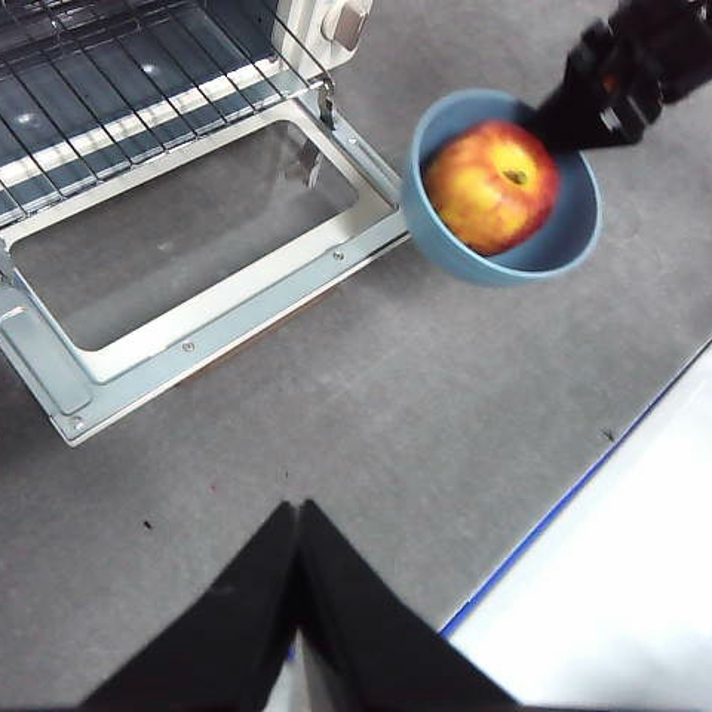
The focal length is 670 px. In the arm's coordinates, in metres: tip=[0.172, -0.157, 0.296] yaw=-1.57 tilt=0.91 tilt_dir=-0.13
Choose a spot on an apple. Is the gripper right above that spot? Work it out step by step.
Apple: at (490, 181)
Going straight down, the gripper lands at: (217, 680)
Error right in the image ≈ 0.143 m
Error up in the image ≈ 0.265 m
Image right, in the arm's axes = (cos(yaw), sin(yaw)) = (cos(-1.57), sin(-1.57)) = (0.001, -1.000)
Image up, in the arm's axes = (-sin(yaw), cos(yaw)) = (1.000, 0.001)
Move = error right × image right + error up × image up = 0.143 × (0.001, -1.000) + 0.265 × (1.000, 0.001) = (0.265, -0.143) m
New position = tip + move = (0.172, -0.157) + (0.265, -0.143) = (0.437, -0.300) m
Distance to move = √(0.265² + (-0.143)²) = 0.301 m
Lined up (within 0.02 m)? 0.301 ≥ 0.02, so no
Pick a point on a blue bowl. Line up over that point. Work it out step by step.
Blue bowl: at (565, 238)
Going straight down, the gripper lands at: (217, 680)
Error right in the image ≈ 0.206 m
Error up in the image ≈ 0.255 m
Image right, in the arm's axes = (cos(yaw), sin(yaw)) = (cos(-1.57), sin(-1.57)) = (0.001, -1.000)
Image up, in the arm's axes = (-sin(yaw), cos(yaw)) = (1.000, 0.001)
Move = error right × image right + error up × image up = 0.206 × (0.001, -1.000) + 0.255 × (1.000, 0.001) = (0.255, -0.206) m
New position = tip + move = (0.172, -0.157) + (0.255, -0.206) = (0.427, -0.363) m
Distance to move = √(0.255² + (-0.206)²) = 0.328 m
Lined up before moving (within 0.02 m)? 0.328 ≥ 0.02, so no
